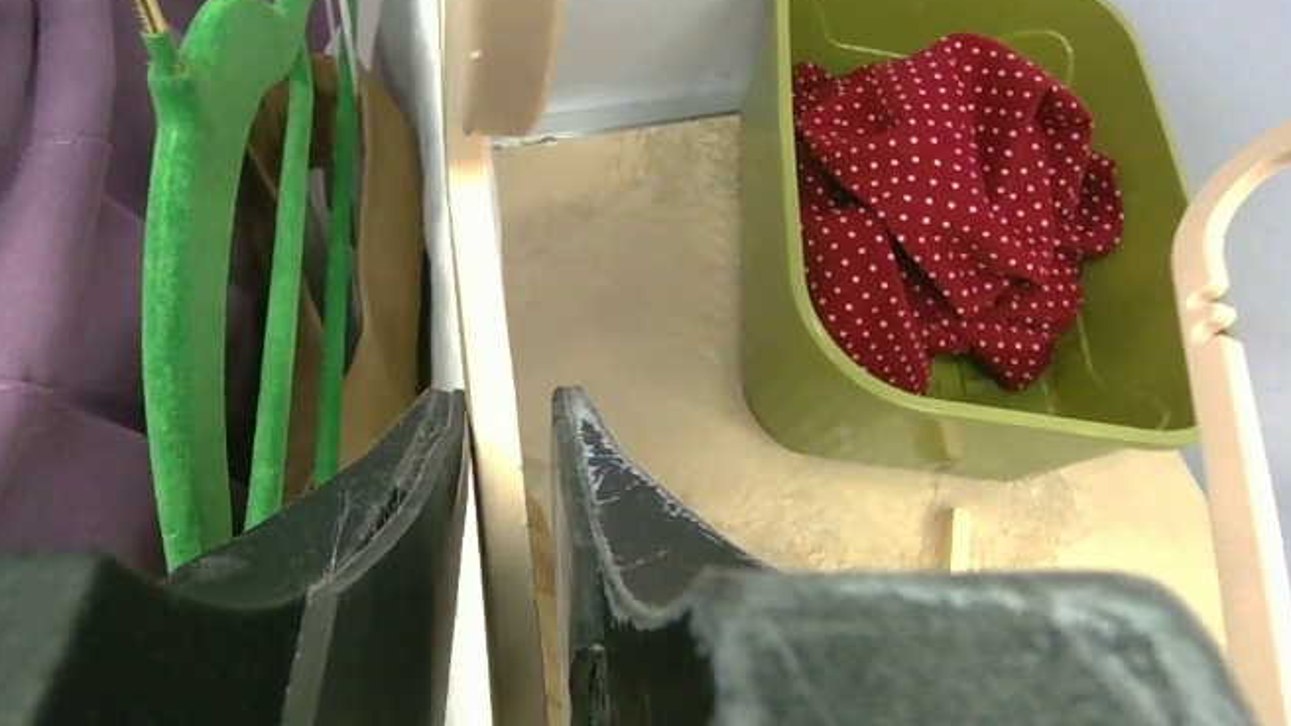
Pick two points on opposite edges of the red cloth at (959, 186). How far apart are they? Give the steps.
Physical size ≈ 21.8 cm
Edge pixels: (946, 37), (974, 357)
Apparent size = √((974 - 946)² + (357 - 37)²) = 321 px
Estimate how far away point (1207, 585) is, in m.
0.60
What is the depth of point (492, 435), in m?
0.12
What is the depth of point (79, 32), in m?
0.16
